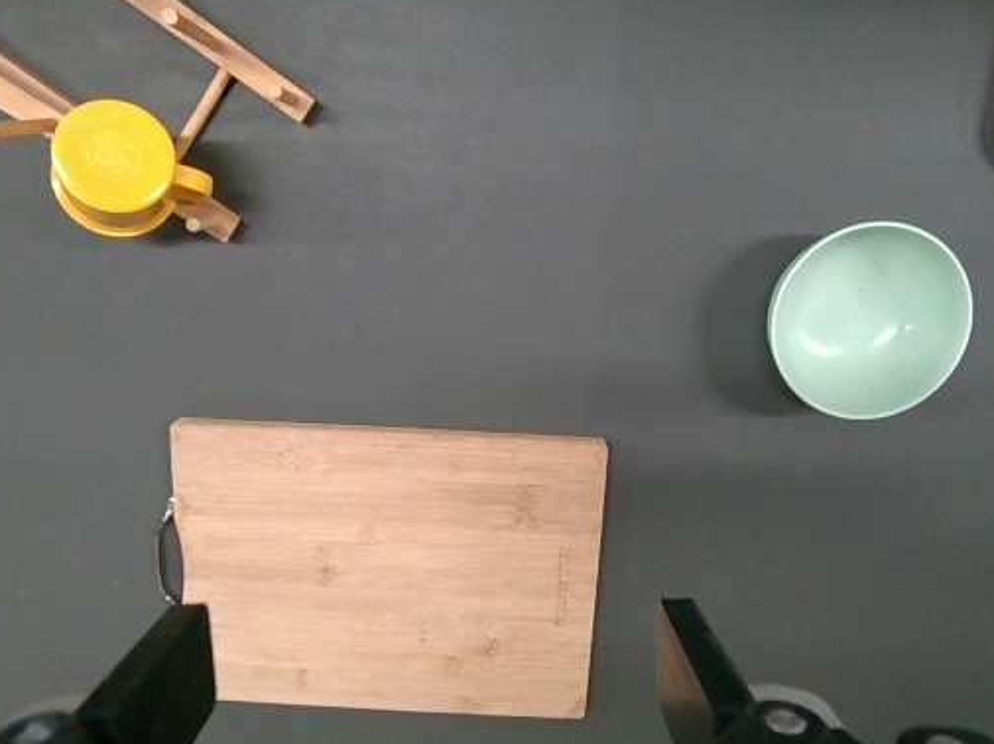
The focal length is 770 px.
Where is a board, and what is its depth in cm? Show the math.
Location: (372, 565)
Edge pixels: (183, 558), (598, 579)
Size in the image = sqrt((598 - 183)**2 + (579 - 558)**2) = 416 px
Real size ~ 32.7 cm
Depth = focal length * real size / size in the image = 770 * 32.7 / 416 = 60.5 cm
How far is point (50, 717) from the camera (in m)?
0.111
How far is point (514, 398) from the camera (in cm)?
58.0
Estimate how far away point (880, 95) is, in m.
0.532
